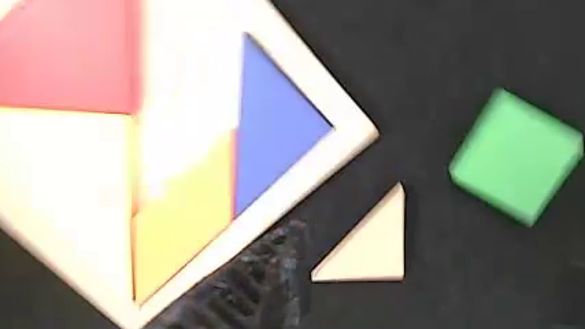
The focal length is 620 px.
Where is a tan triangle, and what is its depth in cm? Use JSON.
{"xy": [369, 252], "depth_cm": 24.2}
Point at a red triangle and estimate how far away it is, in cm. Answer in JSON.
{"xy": [62, 52], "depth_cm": 21.0}
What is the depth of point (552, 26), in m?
0.229
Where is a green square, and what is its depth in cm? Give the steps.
Position in the image: (518, 155)
Opposite edges: (490, 204), (543, 111)
Apparent size = √((543 - 490)² + (204 - 111)²) = 107 px
Physical size ≈ 3.9 cm
Depth = focal length · physical size / apparent size = 620 · 3.9 / 107 = 22.6 cm
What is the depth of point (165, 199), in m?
0.228
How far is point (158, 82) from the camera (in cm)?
21.9
